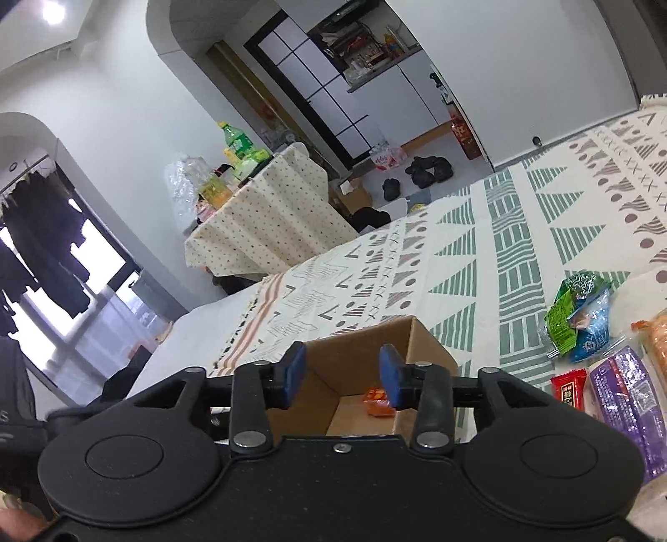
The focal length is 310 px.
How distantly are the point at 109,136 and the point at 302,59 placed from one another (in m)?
2.085

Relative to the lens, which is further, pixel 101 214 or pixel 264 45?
pixel 264 45

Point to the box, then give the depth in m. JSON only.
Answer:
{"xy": [425, 338], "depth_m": 0.223}

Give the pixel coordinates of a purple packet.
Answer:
[633, 408]

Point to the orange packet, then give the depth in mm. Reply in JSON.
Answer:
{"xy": [378, 402], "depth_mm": 270}

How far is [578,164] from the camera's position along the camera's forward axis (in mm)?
342

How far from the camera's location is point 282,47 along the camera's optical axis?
2514 millimetres

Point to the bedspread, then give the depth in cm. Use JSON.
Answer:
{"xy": [479, 251], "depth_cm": 38.8}

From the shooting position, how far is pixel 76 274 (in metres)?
1.499

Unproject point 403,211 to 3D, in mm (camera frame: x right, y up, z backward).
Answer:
(345, 351, -1708)

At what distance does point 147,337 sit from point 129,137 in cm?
173.9

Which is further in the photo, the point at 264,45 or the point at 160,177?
the point at 264,45

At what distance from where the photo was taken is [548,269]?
280 mm

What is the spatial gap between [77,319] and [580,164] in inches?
120.42

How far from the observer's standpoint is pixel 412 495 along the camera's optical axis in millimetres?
41

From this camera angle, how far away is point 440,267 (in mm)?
421

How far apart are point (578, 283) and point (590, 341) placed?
62 mm

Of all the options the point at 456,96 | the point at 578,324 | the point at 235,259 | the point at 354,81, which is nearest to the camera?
the point at 578,324

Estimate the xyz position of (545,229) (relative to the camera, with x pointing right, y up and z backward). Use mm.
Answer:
(250, 55, -322)

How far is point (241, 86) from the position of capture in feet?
9.059

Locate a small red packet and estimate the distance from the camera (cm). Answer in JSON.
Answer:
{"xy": [568, 387], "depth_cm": 17.0}

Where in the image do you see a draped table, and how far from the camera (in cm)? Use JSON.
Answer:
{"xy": [267, 217], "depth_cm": 91.0}

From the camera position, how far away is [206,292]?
1.677 metres
